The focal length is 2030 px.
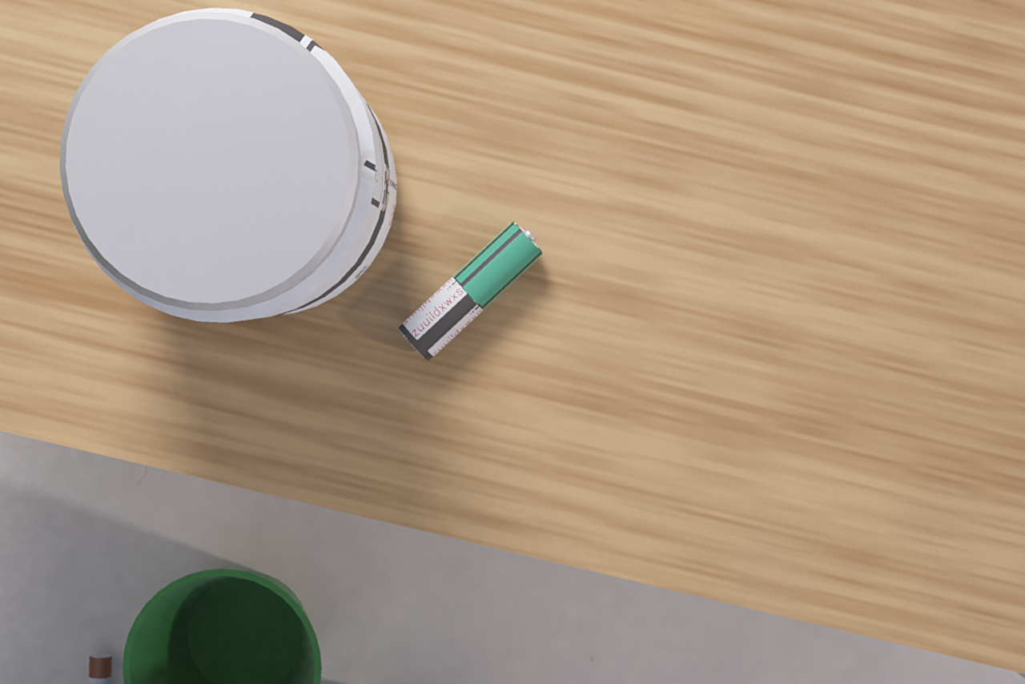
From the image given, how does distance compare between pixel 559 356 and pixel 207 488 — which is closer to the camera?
pixel 559 356

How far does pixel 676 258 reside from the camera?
0.649m

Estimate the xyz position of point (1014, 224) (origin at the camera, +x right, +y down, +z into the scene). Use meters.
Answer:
(0.161, -0.037, 0.650)

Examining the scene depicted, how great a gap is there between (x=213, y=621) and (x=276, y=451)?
327 mm

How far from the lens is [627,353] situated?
65.0 cm

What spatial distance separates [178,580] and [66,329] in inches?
9.88

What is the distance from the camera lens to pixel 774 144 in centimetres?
64.8

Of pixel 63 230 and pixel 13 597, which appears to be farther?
pixel 13 597

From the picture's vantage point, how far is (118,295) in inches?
25.53

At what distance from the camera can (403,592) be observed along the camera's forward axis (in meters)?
0.960

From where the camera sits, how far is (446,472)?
0.651 m

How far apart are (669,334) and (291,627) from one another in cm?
37.0

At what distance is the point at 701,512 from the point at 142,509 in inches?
15.25

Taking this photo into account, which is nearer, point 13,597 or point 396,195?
point 396,195

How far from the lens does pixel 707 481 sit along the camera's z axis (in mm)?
651

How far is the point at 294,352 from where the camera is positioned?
2.130 feet

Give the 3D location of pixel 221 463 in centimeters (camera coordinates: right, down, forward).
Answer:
(-9.3, 3.9, 65.0)
